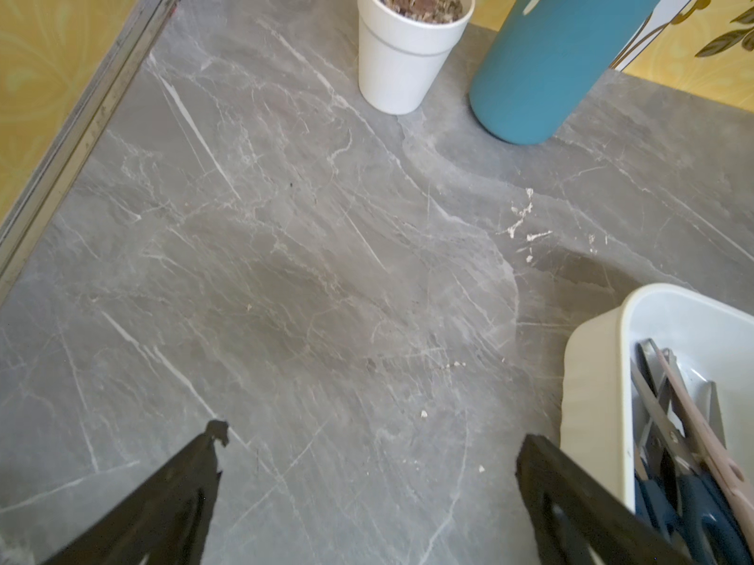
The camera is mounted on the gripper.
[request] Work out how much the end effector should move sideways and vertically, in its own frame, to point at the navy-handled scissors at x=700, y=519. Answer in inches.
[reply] You'd move 7.9 in to the right and 4.8 in down.
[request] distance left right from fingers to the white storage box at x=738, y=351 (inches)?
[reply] Close to 11.0 in to the right.
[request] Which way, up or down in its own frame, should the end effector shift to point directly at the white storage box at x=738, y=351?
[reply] In the tool frame, the vertical direction toward the white storage box at x=738, y=351 is down.
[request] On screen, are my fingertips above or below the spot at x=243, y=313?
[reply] The fingertips appear below the spot at x=243, y=313 in the photo.
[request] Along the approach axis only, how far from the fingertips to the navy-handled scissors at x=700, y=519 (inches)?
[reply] Approximately 1.7 in.
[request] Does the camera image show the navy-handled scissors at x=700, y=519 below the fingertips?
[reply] Yes.
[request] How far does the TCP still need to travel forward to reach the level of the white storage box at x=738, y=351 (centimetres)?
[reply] 12.4 cm along the approach axis.
